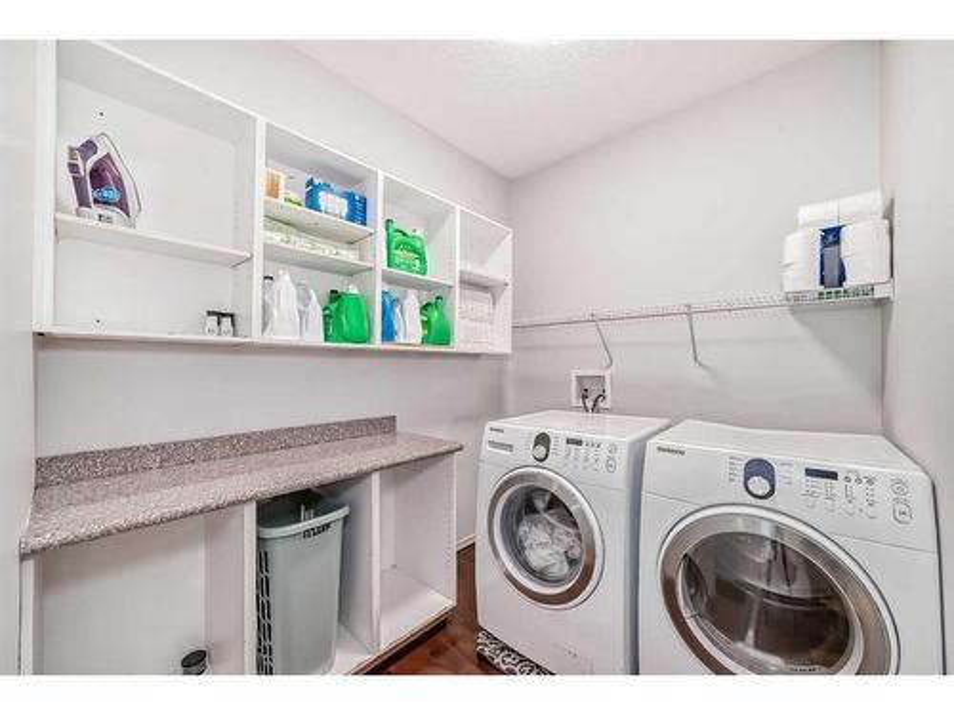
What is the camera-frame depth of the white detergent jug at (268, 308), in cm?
130.7
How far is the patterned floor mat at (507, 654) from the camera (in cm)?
137.2
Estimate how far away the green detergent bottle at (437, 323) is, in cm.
182.2
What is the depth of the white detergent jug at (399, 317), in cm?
168.3
